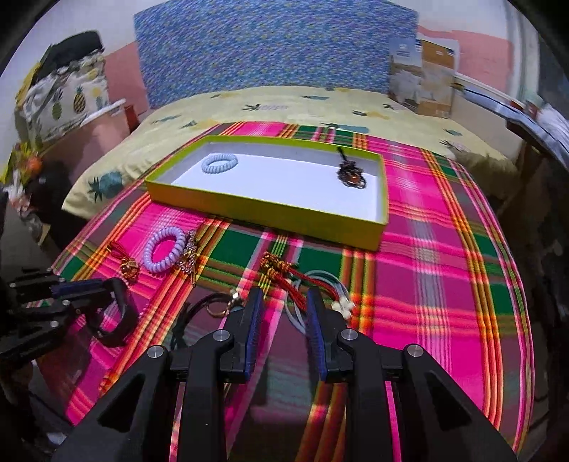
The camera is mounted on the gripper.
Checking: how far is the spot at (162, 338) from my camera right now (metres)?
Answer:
0.132 metres.
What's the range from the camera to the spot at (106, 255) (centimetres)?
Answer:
18.8 centimetres.
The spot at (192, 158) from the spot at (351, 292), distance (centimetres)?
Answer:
29.8 centimetres.
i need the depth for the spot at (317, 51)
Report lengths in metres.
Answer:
1.015 metres.
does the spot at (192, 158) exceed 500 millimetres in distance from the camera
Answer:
No.
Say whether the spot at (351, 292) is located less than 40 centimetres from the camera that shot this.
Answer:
Yes.
